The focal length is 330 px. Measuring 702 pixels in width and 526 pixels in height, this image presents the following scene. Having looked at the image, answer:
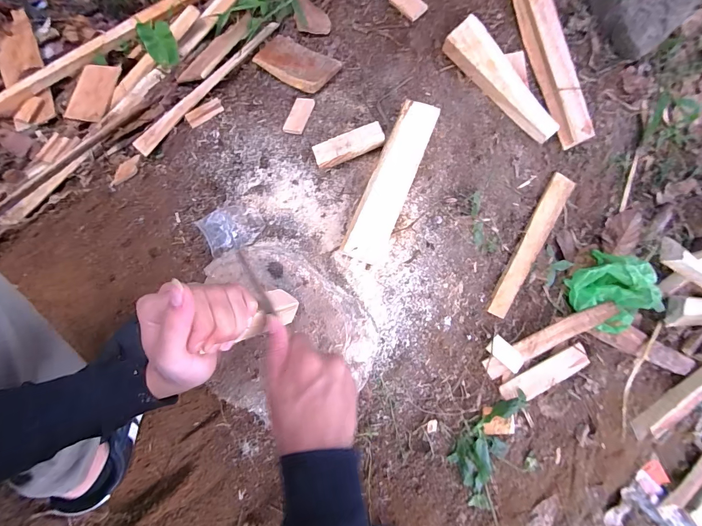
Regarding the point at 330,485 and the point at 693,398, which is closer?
the point at 330,485

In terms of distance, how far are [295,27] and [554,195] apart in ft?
2.05

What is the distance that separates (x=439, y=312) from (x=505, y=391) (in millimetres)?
221

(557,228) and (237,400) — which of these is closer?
(237,400)

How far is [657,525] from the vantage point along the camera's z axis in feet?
2.56

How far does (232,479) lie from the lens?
0.55 meters

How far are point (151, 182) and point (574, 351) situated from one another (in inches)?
35.50

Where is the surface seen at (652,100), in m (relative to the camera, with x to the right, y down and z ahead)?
(0.559, -0.302, 0.611)

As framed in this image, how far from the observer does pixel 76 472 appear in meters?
0.40

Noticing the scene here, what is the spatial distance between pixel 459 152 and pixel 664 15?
384 mm

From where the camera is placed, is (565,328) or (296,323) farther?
(565,328)

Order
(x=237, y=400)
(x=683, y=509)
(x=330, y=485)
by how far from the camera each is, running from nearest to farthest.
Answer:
(x=330, y=485) < (x=237, y=400) < (x=683, y=509)

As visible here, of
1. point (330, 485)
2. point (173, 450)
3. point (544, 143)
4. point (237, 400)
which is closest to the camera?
point (330, 485)

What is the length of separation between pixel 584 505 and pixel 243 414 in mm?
730

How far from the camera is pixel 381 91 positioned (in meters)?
0.60

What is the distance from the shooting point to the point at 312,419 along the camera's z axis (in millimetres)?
266

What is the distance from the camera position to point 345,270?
534 mm

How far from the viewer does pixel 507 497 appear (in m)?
0.64

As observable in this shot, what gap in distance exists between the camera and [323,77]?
599 millimetres

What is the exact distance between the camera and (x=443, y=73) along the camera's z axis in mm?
607

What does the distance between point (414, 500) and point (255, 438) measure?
0.32m

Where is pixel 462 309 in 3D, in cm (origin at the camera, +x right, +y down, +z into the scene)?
(21.0, 8.8, 62.0)

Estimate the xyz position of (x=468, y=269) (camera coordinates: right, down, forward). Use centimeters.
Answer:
(21.7, 1.2, 60.6)
